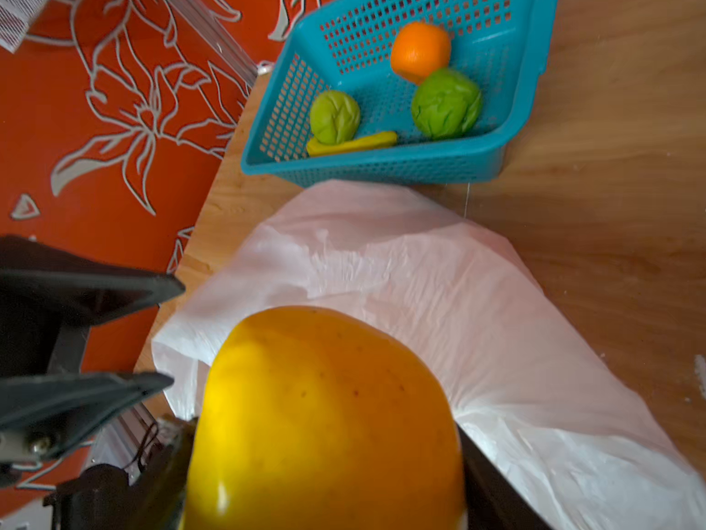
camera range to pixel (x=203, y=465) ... 6.1 centimetres.
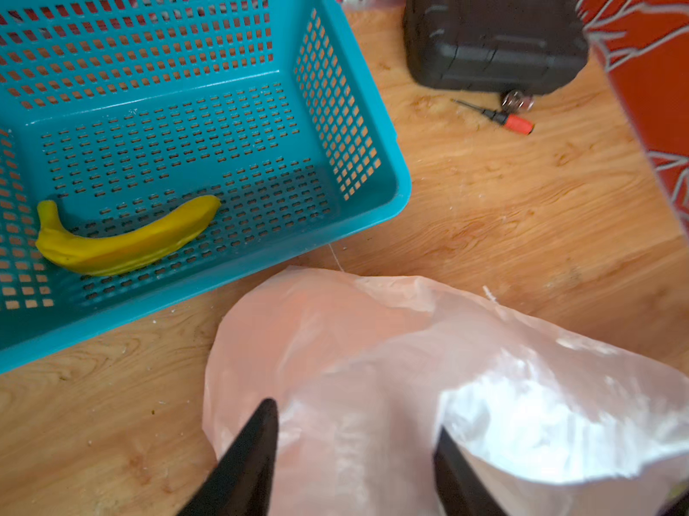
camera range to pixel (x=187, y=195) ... 30.8 centimetres.
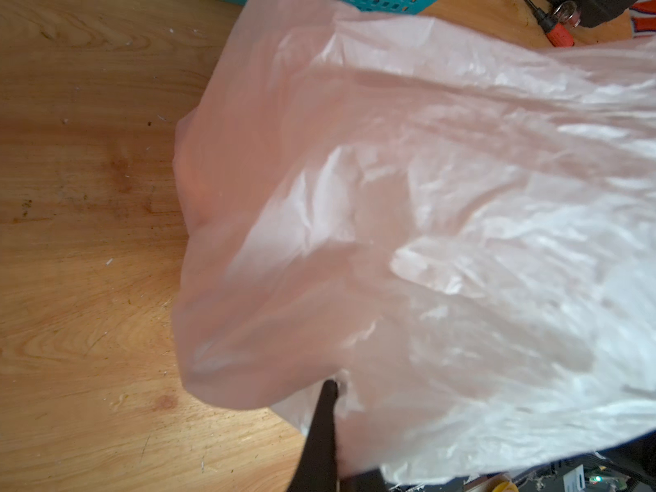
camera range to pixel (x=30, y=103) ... 19.8 centimetres.
